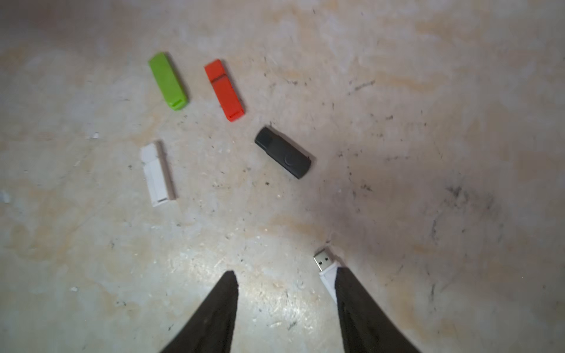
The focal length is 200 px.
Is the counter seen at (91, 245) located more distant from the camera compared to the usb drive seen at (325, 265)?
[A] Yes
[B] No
[A] Yes
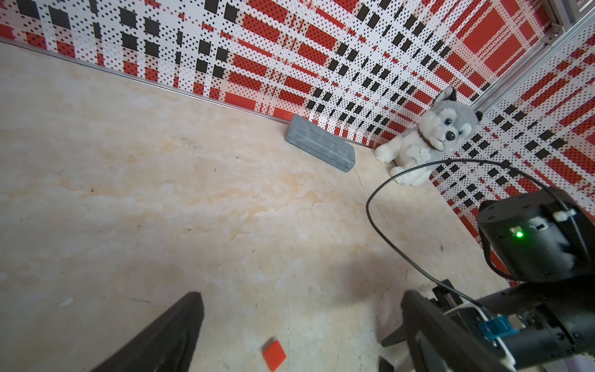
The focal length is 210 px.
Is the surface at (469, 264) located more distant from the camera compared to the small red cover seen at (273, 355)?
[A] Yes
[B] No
[A] Yes
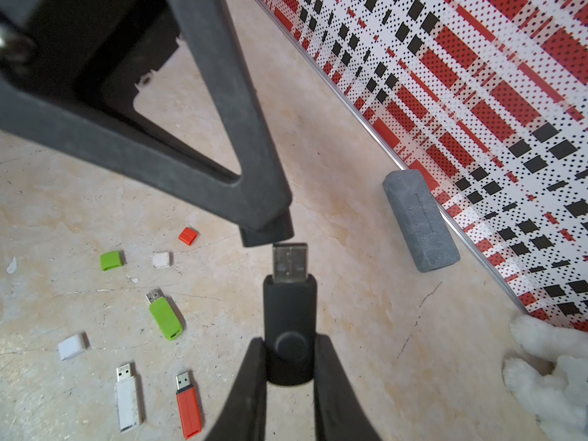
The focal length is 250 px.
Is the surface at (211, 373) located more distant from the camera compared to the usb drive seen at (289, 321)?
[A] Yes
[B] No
[A] Yes
